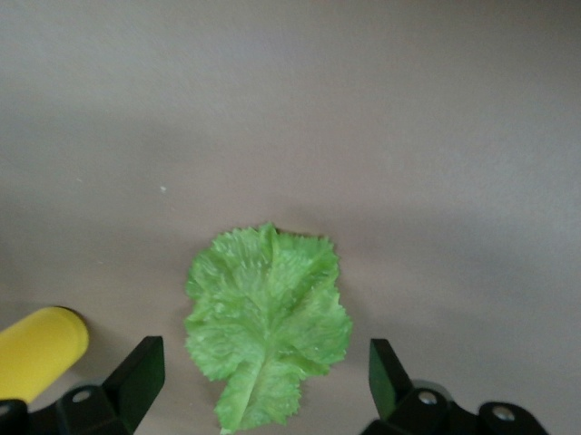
* **3D dist the spot at (4, 206) to the spot at (231, 236) (m):** 0.17
* **straight-line distance the spot at (152, 227) to the spot at (410, 316) (m):** 0.20
* **deeper of the spot at (4, 206) and the spot at (163, 372):** spot at (4, 206)
* **estimated depth of the spot at (410, 316) (m):** 0.26
* **depth reading for the spot at (152, 227) (m):** 0.25
* **the spot at (231, 236) depth (from camera) (m):** 0.25
* **depth reading for the spot at (487, 142) (m):** 0.23
